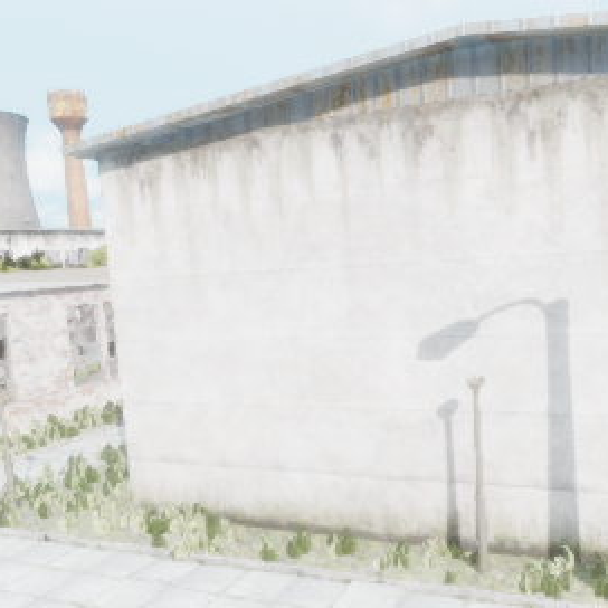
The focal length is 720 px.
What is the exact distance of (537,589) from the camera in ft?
35.4

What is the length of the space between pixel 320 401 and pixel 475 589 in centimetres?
457

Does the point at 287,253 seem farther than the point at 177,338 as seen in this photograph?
No

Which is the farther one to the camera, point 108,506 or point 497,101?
point 108,506

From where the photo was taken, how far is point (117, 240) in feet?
51.8

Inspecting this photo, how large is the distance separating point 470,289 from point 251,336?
4574mm

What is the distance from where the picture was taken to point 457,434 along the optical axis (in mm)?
12624

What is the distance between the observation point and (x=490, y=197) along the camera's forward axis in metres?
12.0

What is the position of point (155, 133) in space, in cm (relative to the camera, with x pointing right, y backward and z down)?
(-292, -1477, -339)

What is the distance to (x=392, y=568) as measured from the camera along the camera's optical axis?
40.1 feet

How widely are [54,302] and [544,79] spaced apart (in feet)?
68.5

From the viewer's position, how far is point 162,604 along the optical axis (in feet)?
38.3

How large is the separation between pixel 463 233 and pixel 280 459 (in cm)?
582

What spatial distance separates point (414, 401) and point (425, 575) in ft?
9.98

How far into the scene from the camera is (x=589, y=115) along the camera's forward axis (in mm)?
11213

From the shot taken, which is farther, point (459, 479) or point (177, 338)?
point (177, 338)

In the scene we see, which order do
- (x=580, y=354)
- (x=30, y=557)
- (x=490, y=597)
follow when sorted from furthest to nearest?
(x=30, y=557) > (x=580, y=354) > (x=490, y=597)

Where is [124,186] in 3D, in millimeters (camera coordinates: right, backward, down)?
(-3749, -15572, -2445)

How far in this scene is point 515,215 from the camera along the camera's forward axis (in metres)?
11.9

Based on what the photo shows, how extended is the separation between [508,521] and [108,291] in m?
21.4

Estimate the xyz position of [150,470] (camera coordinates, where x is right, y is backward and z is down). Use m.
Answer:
(-3.35, -15.95, 3.72)

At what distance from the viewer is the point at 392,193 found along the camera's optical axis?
1283 centimetres

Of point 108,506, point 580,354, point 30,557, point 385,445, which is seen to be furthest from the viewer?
point 108,506
